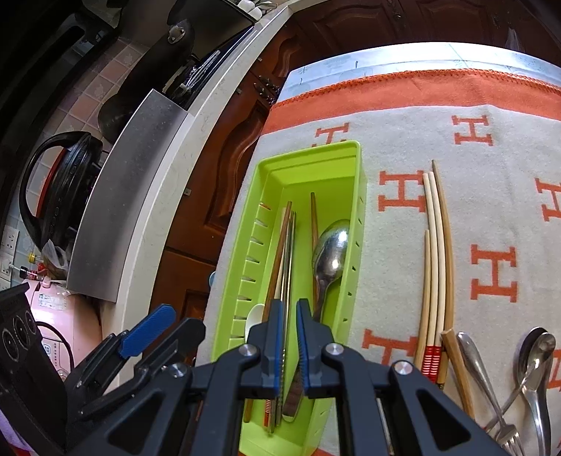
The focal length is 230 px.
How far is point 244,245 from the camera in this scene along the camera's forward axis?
0.22 m

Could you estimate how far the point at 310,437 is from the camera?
11.0 centimetres

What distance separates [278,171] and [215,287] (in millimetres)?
168

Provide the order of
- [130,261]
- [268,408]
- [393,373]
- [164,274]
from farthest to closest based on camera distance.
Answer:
1. [164,274]
2. [130,261]
3. [268,408]
4. [393,373]

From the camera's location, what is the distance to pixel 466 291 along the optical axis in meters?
0.12

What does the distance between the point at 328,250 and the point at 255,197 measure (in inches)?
3.83

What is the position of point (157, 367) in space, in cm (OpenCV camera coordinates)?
(-6.7, 7.2, 9.0)

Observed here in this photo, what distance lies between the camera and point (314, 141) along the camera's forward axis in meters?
0.28

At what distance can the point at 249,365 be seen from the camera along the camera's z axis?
0.07 metres

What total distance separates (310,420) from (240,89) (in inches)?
20.27

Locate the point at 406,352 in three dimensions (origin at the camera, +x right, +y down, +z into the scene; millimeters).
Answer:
(98, 95, 135)

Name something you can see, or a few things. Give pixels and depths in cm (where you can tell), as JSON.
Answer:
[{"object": "steel chopstick", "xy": [288, 258], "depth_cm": 22.5}, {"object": "cloth", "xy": [507, 221]}, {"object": "fork", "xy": [507, 430]}]

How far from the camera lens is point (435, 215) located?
0.516 ft

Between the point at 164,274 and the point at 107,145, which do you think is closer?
the point at 164,274

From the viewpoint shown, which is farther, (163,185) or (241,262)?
(163,185)

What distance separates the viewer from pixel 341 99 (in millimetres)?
278

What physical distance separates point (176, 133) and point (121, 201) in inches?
5.87

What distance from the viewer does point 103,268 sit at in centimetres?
25.5
